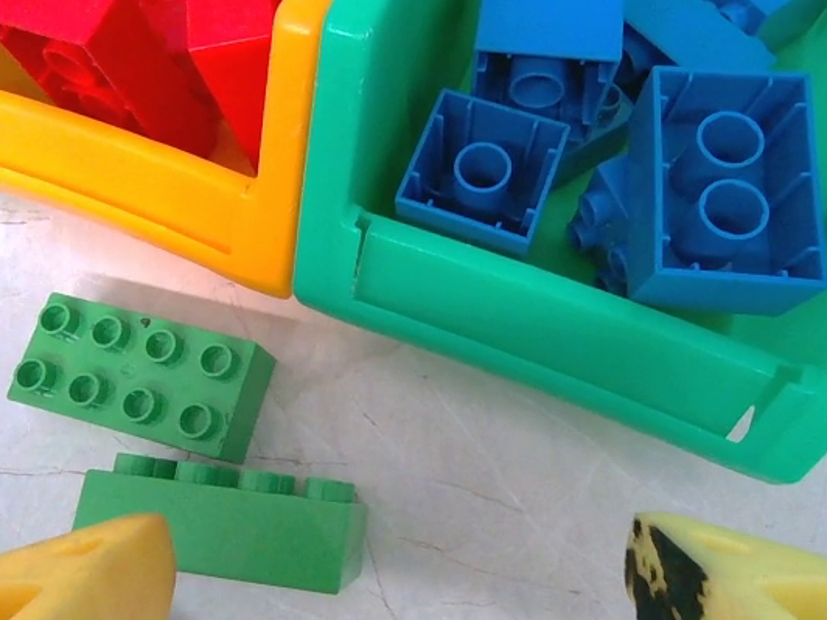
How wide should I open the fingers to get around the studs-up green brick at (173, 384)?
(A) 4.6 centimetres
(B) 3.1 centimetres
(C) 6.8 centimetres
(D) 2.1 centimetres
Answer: B
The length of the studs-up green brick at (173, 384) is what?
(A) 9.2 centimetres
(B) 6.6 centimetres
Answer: B
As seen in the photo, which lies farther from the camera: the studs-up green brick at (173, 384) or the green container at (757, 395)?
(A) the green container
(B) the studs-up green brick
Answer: B
